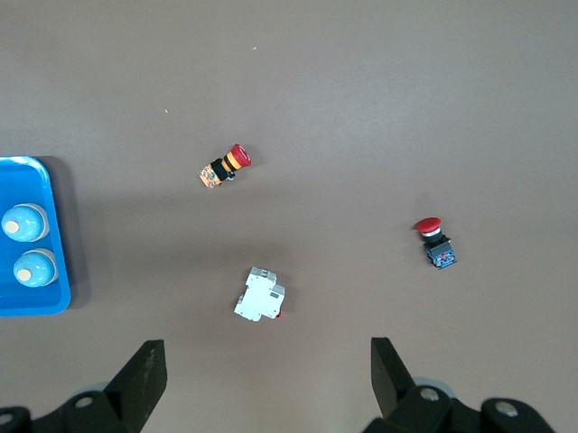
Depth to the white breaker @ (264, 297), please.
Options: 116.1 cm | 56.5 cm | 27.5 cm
56.5 cm
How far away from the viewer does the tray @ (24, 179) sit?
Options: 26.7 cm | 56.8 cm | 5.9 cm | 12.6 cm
56.8 cm
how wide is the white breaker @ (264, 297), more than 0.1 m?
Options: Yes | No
No
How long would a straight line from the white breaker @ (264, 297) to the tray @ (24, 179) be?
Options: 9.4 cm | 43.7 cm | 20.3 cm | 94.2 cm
43.7 cm
